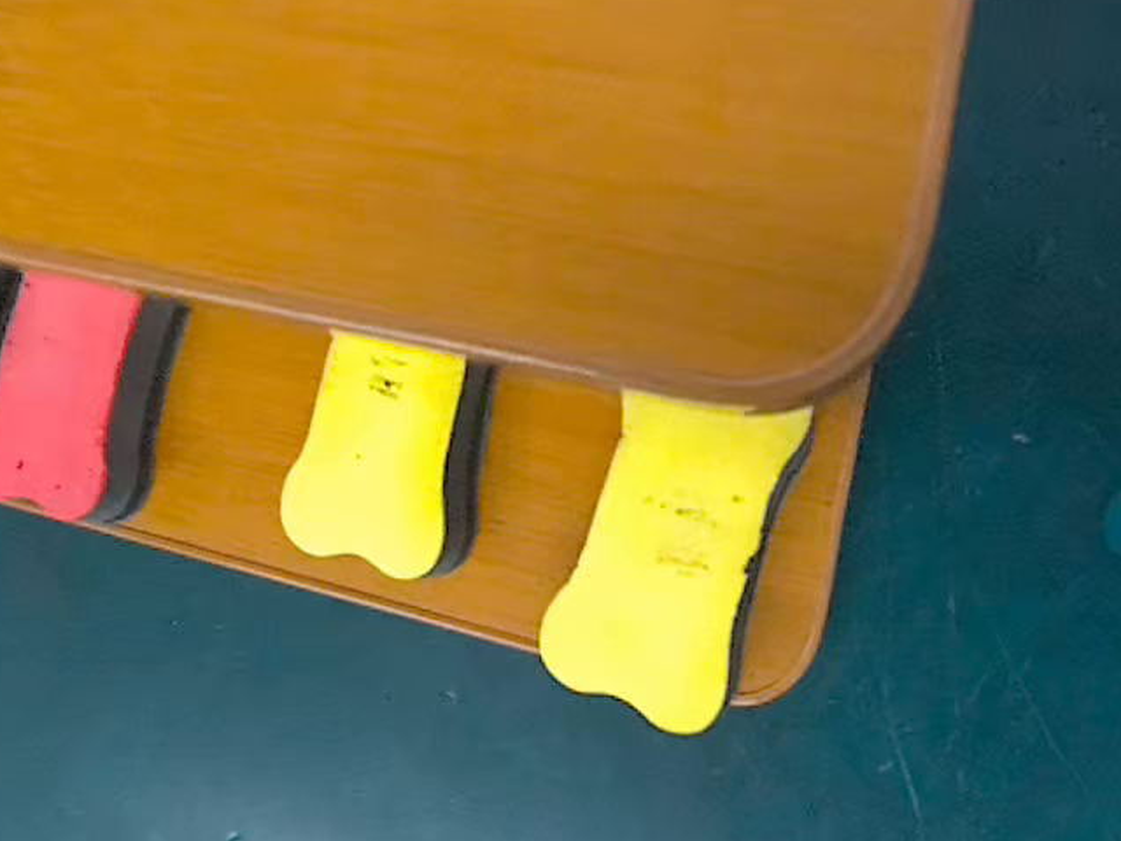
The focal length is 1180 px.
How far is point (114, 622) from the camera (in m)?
0.293
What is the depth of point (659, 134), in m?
0.125
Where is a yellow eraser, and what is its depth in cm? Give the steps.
Location: (645, 617)
Endpoints: (591, 525), (750, 574)
Size in pixels = sqrt((750 - 591)**2 + (574 - 525)**2) = 166 px
Actual size ~ 3.1 cm
Distance from the camera = focal length * actual size / size in pixels = 1180 * 3.1 / 166 = 22.0 cm
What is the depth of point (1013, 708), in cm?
23.6
